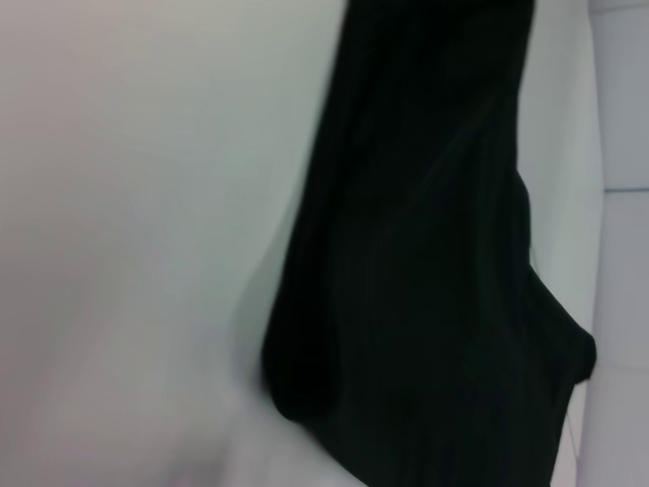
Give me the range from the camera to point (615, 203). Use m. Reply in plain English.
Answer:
The depth of point (615, 203) is 1.222 metres.
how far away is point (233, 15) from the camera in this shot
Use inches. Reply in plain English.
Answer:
From where the picture was taken, point (233, 15) is about 8.3 inches away.
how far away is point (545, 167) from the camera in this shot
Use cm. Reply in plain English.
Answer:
Seen from the camera, point (545, 167) lies at a depth of 66.6 centimetres.
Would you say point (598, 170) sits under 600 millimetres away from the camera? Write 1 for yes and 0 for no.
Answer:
0
